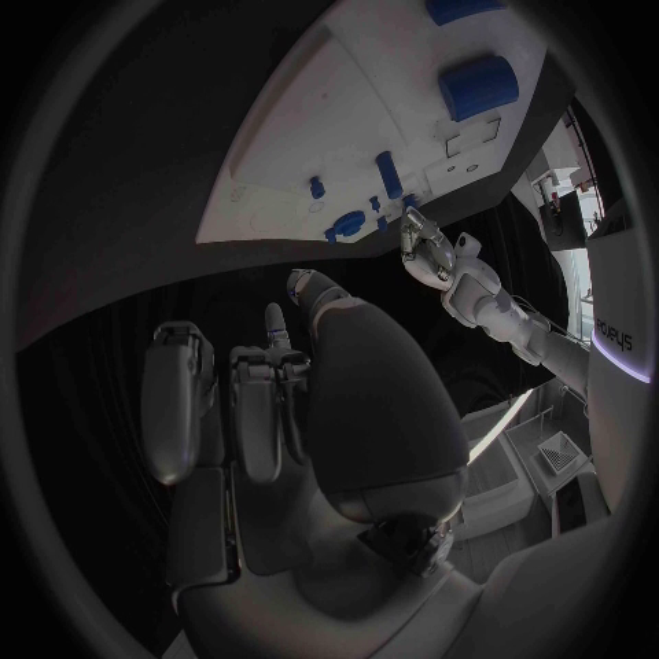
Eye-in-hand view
Which lies at a shorter distance from the camera: pixel (305, 136) or pixel (287, 225)?
Answer: pixel (305, 136)
Which lies at a shorter distance from the camera: pixel (363, 229) or pixel (415, 155)?
Answer: pixel (415, 155)
Which lies at a shorter distance from the camera: pixel (397, 194) or pixel (294, 146)?
Answer: pixel (294, 146)
